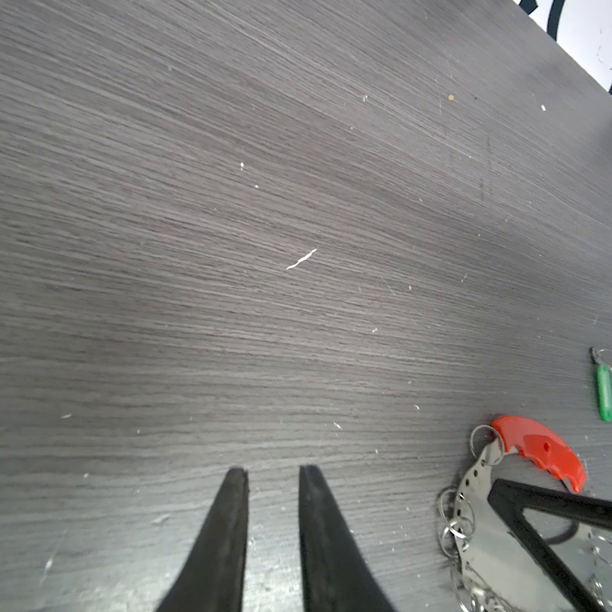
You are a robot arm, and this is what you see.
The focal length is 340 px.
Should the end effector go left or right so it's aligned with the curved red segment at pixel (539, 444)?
For the curved red segment at pixel (539, 444), it's right.

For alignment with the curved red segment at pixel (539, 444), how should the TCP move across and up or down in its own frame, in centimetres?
In the gripper frame, pointing the fingers straight at the curved red segment at pixel (539, 444) calls for a shift of 19.6 cm to the right and 11.5 cm down.

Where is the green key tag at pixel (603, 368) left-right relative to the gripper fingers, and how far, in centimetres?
Estimate: 31.8 cm to the right.

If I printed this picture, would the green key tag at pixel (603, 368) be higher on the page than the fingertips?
Yes.

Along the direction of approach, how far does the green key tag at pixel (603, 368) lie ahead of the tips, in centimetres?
Estimated 19.7 cm.

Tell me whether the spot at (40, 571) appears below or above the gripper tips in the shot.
In the shot, the spot at (40, 571) is below the gripper tips.

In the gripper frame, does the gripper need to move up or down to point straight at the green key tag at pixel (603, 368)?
In the gripper frame, the vertical direction toward the green key tag at pixel (603, 368) is down.

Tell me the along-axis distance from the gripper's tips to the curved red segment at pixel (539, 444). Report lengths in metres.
Still 0.112 m.

